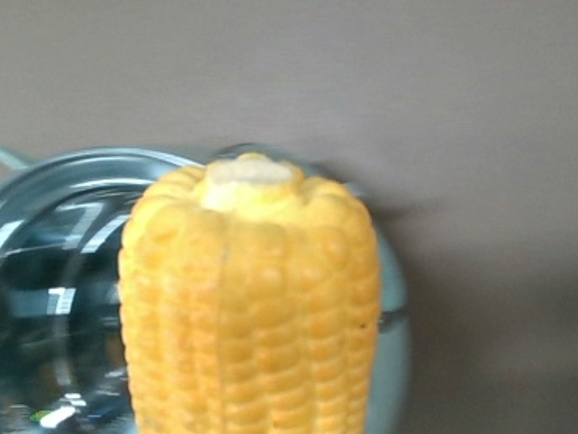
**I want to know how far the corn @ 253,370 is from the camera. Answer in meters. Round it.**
In this image, the depth of the corn @ 253,370 is roughly 0.10 m.

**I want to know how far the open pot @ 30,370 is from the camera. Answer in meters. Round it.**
In this image, the depth of the open pot @ 30,370 is roughly 0.33 m.

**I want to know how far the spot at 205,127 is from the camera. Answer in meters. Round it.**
In this image, the depth of the spot at 205,127 is roughly 0.40 m.

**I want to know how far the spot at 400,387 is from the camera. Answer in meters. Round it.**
In this image, the depth of the spot at 400,387 is roughly 0.37 m.

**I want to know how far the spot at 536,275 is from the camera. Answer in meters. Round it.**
In this image, the depth of the spot at 536,275 is roughly 0.35 m.

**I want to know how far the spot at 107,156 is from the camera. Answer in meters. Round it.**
In this image, the depth of the spot at 107,156 is roughly 0.27 m.

